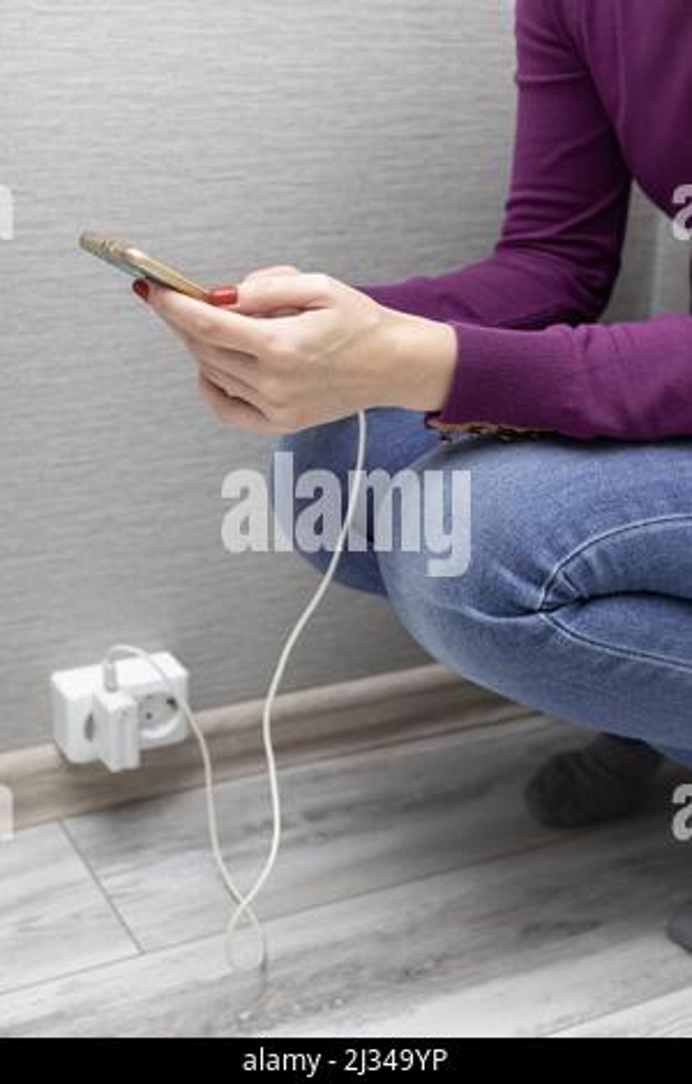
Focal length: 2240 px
Could you estimate how far the smartphone is from the camera?
5.3 ft
